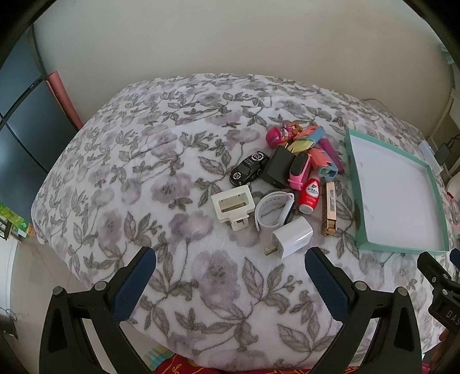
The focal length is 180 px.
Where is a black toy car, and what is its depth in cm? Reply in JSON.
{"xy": [249, 170], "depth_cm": 25.6}
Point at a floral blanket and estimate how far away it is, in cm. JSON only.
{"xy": [143, 178], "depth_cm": 29.7}
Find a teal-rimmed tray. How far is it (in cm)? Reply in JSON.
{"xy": [352, 178], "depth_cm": 25.3}
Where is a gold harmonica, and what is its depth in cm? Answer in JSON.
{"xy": [329, 208], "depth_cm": 21.7}
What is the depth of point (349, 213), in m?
0.230
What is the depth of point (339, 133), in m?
0.316
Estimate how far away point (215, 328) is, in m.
0.173
